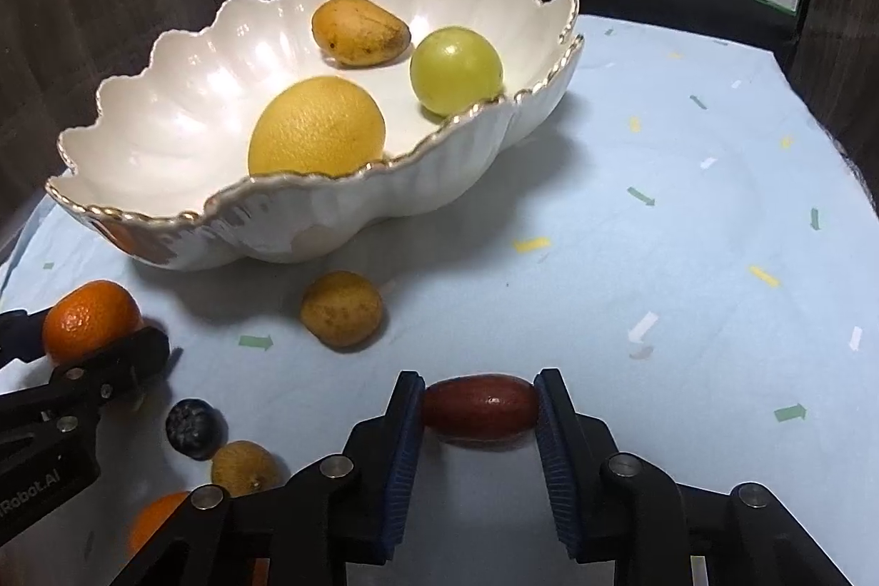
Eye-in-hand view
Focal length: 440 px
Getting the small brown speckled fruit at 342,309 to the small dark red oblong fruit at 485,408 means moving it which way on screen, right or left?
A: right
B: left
A

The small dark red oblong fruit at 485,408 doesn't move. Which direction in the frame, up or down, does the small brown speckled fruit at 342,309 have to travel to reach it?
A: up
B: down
B

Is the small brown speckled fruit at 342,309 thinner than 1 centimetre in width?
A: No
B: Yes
A

